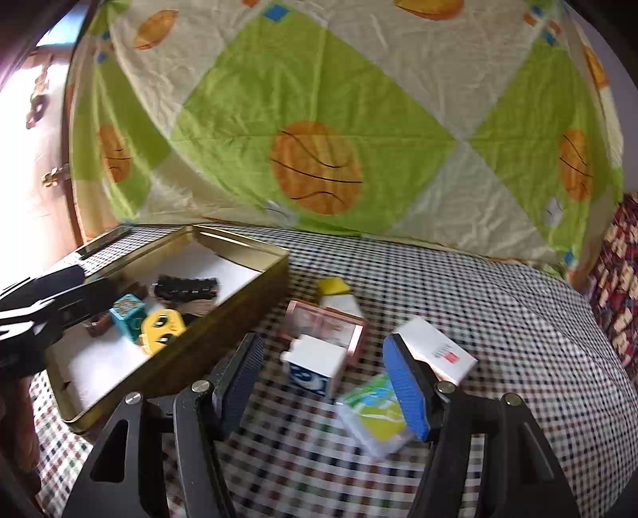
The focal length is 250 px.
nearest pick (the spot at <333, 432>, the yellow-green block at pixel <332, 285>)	the spot at <333, 432>
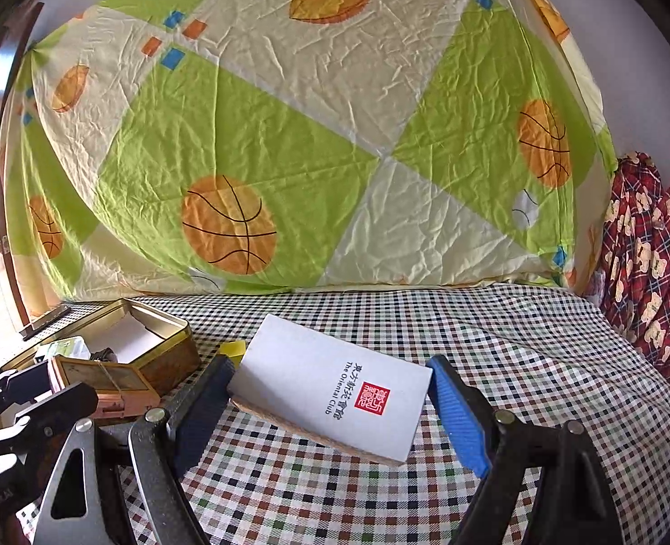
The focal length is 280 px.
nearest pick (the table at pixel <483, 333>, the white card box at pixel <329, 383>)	the white card box
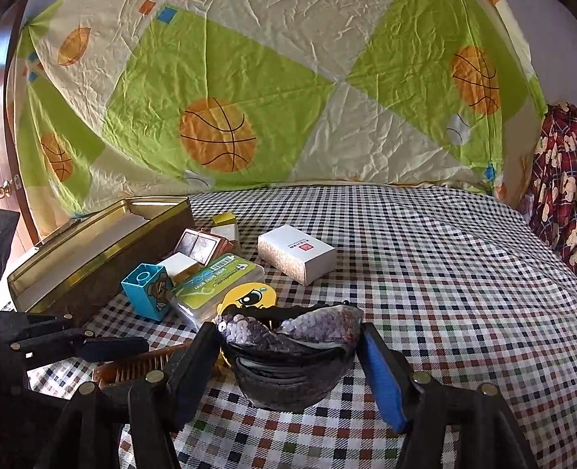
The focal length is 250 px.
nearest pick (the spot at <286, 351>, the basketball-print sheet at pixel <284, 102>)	the spot at <286, 351>
